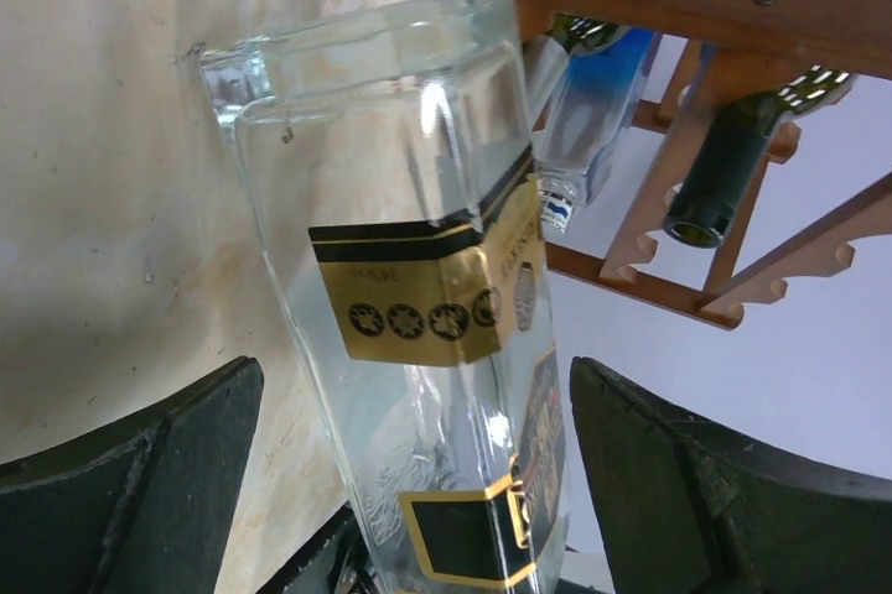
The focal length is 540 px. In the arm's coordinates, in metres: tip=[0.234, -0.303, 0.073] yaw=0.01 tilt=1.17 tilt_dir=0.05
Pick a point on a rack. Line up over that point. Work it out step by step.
Rack: pixel (773, 36)
Spot straight below the gripper: (412, 366)
Offset right in the picture ≈ 0.171 m
Offset up in the picture ≈ 0.041 m
Picture right, in the arm's axes = (cos(yaw), sin(yaw)) = (cos(0.01), sin(0.01)) = (1.000, 0.010)
Picture up, in the arm's axes = (-sin(yaw), cos(yaw)) = (-0.010, 1.000)
Move = offset right × picture right + offset up × picture up = 0.171 × (1.000, 0.010) + 0.041 × (-0.010, 1.000) = (0.171, 0.043) m
New position = tip + move = (0.234, -0.303) + (0.171, 0.043) = (0.405, -0.260) m
Length of the move = √(0.171² + 0.043²) = 0.176 m
Lined up to begin with (within 0.02 m)? 0.176 ≥ 0.02, so no
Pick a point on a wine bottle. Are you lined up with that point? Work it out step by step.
Wine bottle: pixel (595, 99)
Spot straight below the gripper: (412, 366)
Offset right in the picture ≈ 0.278 m
Offset up in the picture ≈ -0.049 m (as if seen from straight overhead; perspective puts the point's pixel above the landing spot)
Picture right, in the arm's axes = (cos(yaw), sin(yaw)) = (cos(0.01), sin(0.01)) = (1.000, 0.010)
Picture up, in the arm's axes = (-sin(yaw), cos(yaw)) = (-0.010, 1.000)
Move = offset right × picture right + offset up × picture up = 0.278 × (1.000, 0.010) + (-0.049) × (-0.010, 1.000) = (0.278, -0.046) m
New position = tip + move = (0.234, -0.303) + (0.278, -0.046) = (0.512, -0.349) m
Length of the move = √(0.278² + (-0.046)²) = 0.282 m
Lined up (within 0.02 m)? 0.282 ≥ 0.02, so no
